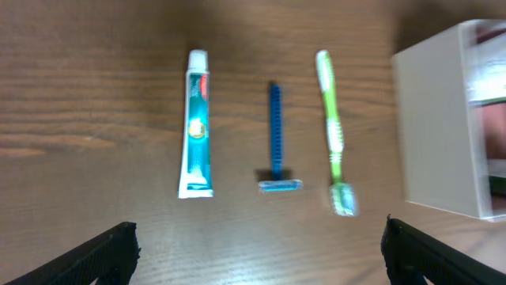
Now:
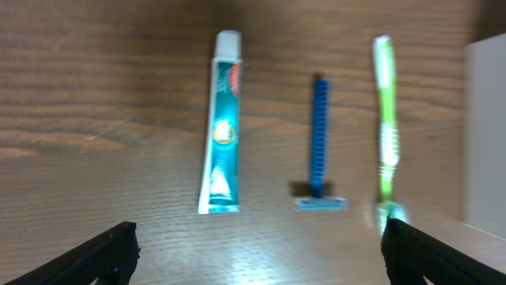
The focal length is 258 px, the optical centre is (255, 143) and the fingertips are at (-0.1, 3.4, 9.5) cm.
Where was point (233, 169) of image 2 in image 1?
[206, 158]
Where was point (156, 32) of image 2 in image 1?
[140, 53]
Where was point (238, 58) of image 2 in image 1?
[206, 71]
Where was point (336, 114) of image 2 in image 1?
[289, 113]
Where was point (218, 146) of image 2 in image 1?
[193, 140]
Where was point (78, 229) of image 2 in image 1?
[75, 216]
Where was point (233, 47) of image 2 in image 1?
[202, 62]
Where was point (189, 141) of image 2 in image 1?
[169, 138]
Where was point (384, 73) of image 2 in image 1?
[325, 78]
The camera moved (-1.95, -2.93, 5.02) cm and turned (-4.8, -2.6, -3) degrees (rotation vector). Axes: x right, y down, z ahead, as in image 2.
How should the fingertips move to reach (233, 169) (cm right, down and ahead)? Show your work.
Same point in image 1: (206, 158)
Lens distortion: small
Without the rotation = (206, 158) rotated by (4.8, 2.6, 3) degrees = (218, 134)
Disparity in y = 134 - 169 = -35 px
Pixels from centre = 134 - 143 = -9 px
Depth = (focal length * move down - pixels from centre * move ahead) / disparity = (258 * (-2.93) - (-9) * 5.02) / (-35) = (-755.94 - (-45.18)) / (-35) = -710.76 / (-35) = 20.3 cm
Right of the camera = (x - centre x) * depth / focal length = (233 - 255) * 20.3 / 258 = -1.7 cm
Down from the camera = (y - centre y) * depth / focal length = (169 - 143) * 20.3 / 258 = 2.0 cm
Offset = (right, down, depth) - fingertips = (-1.7, 2.0, 20.3) - (-0.1, 3.4, 9.5) = (-1.6, -1.4, 10.8) cm
Between the fingers? no
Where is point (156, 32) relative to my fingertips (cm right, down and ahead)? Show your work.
Same point in image 1: (140, 53)
Lens distortion: small
Without the rotation = (140, 53) rotated by (4.8, 2.6, 3) degrees = (156, 24)
Disparity in y = 24 - 32 = -8 px, too small to triangulate
Depth by eye ~ 20.1 cm
Right of the camera = (x - centre x) * depth / focal length = (156 - 255) * 20.1 / 258 = -7.7 cm
Down from the camera = (y - centre y) * depth / focal length = (32 - 143) * 20.1 / 258 = -8.6 cm
Offset = (right, down, depth) - fingertips = (-7.7, -8.6, 20.1) - (-0.1, 3.4, 9.5) = (-7.6, -12.0, 10.6) cm
Between the fingers? no
